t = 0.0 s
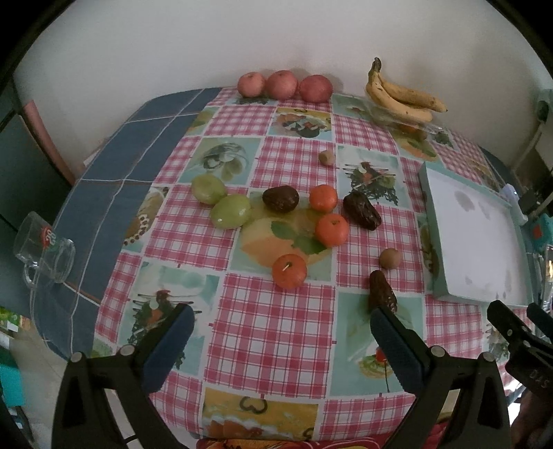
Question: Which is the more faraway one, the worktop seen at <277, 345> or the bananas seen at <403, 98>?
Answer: The bananas, I'd say.

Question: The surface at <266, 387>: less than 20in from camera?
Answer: yes

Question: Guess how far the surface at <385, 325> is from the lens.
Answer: 3.4in from the camera.

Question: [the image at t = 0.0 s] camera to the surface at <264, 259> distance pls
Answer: Somewhere near 9.6in.

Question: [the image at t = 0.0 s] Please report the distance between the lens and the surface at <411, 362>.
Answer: It's 2.4in away.

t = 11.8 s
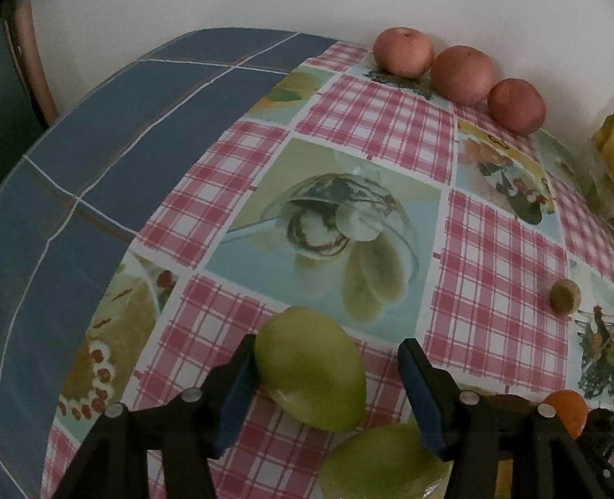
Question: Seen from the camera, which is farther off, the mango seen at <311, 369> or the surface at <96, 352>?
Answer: The surface at <96, 352> is more distant.

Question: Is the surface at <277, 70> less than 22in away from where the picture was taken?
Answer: yes

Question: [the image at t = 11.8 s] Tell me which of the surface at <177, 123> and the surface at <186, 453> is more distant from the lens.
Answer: It would be the surface at <177, 123>.

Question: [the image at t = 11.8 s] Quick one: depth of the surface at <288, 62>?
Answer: 10.8in or so.

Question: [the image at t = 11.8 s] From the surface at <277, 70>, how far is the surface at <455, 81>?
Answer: About 7.7in apart.

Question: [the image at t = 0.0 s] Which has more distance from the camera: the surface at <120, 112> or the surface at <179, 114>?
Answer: The farther one is the surface at <120, 112>.

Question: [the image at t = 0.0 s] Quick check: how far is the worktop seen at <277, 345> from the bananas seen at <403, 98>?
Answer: Looks like 20.5in.

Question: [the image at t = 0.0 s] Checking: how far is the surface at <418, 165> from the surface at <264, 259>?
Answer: I get 13.1in.

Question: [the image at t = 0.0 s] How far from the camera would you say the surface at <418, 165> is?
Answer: Roughly 12.6in.

